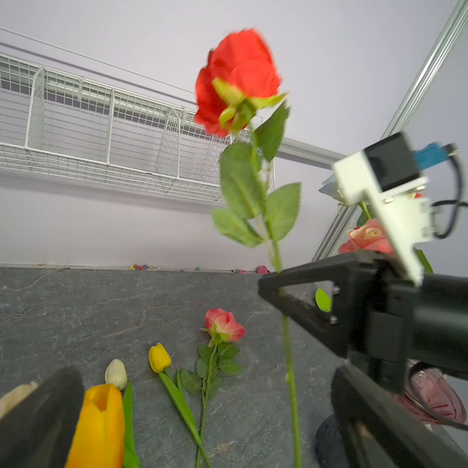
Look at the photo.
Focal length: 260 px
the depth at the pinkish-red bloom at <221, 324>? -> 56.6 cm
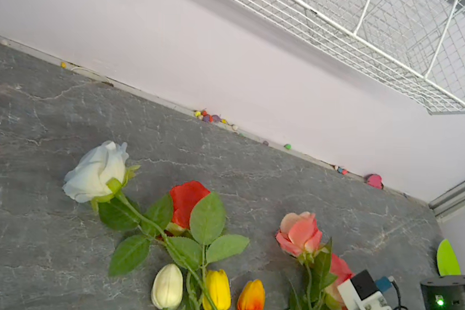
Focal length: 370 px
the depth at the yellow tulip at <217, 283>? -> 44.6 cm
